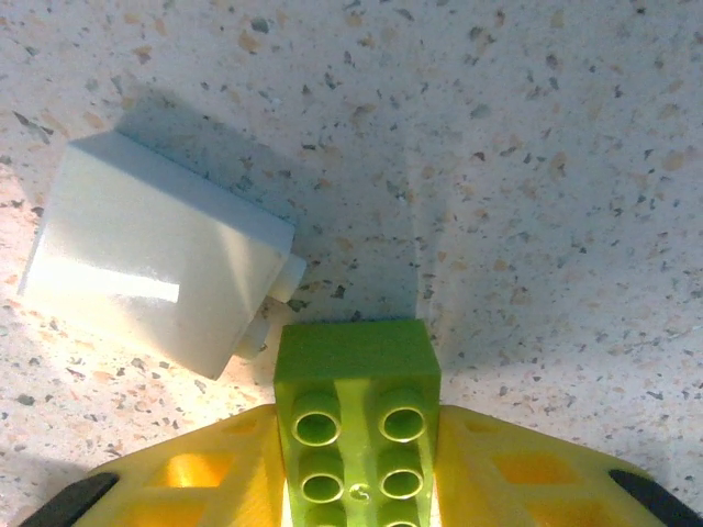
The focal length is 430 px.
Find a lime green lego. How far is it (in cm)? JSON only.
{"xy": [357, 384], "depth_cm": 7.9}
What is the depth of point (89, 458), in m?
0.111
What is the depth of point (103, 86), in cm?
7.6
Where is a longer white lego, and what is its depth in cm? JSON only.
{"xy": [149, 257], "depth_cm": 7.3}
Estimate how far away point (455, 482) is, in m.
0.072
